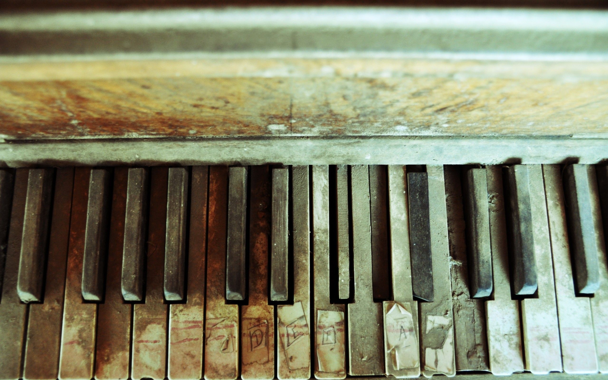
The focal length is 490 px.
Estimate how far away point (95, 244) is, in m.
0.334
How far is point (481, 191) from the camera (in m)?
0.346
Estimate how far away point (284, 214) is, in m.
0.335
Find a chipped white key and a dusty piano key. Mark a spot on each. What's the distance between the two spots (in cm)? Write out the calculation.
Chipped white key: at (565, 285), depth ≈ 34.1 cm
Dusty piano key: at (402, 287), depth ≈ 33.6 cm
Gap in the image plane ≈ 11.4 cm
Depth gap = 34.1 - 33.6 = 0.5 cm
Distance = √(gap in the image plane² + depth gap²) = √(11.4² + 0.5²) = 11.4 cm
